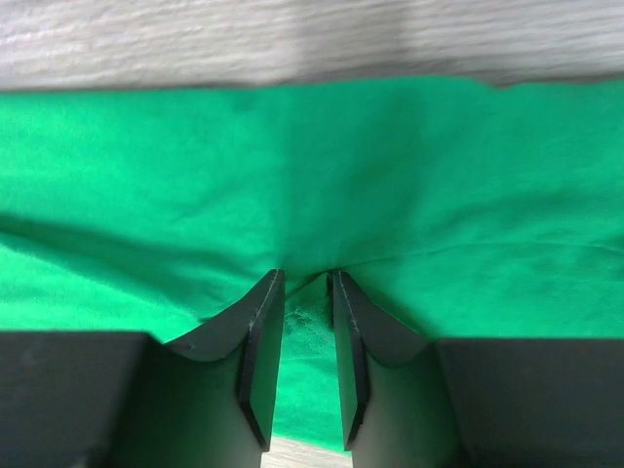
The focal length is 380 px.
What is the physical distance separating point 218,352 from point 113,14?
0.435 feet

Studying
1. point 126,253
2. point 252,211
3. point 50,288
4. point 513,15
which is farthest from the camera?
point 50,288

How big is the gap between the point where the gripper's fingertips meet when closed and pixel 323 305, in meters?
0.023

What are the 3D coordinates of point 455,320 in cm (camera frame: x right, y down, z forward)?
(5.8, 3.5, 15.5)

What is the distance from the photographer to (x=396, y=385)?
0.048 m

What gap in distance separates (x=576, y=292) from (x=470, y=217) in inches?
1.91

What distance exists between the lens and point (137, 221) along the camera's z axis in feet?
0.579

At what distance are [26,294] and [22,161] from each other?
3.94 inches

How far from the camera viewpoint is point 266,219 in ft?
0.506

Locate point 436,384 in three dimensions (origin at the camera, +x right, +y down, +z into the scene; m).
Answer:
(0.013, 0.015, 0.039)

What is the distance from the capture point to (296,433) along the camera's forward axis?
0.229m

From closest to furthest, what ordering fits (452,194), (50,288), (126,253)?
1. (452,194)
2. (126,253)
3. (50,288)

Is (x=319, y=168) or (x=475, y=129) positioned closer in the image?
(x=475, y=129)

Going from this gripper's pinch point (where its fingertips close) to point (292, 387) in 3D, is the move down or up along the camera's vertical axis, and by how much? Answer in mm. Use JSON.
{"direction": "down", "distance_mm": 66}

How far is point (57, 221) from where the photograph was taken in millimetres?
193

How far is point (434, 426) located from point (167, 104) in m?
0.144

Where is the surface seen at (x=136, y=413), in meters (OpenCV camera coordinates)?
(-0.017, 0.018, 0.037)

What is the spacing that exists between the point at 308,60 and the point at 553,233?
99 millimetres

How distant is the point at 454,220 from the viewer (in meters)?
0.131

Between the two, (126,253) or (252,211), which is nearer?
(252,211)

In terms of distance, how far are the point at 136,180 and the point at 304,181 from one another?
0.257ft

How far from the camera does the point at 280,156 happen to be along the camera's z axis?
14.0cm

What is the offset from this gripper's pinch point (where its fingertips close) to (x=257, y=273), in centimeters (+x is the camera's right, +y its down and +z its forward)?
(-2.2, 0.0, 2.0)

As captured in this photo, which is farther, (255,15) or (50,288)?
(50,288)

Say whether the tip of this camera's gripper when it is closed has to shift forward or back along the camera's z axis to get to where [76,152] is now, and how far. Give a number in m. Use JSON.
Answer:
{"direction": "forward", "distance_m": 0.019}

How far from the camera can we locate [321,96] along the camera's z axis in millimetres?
126

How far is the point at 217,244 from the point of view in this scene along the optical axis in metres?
0.168
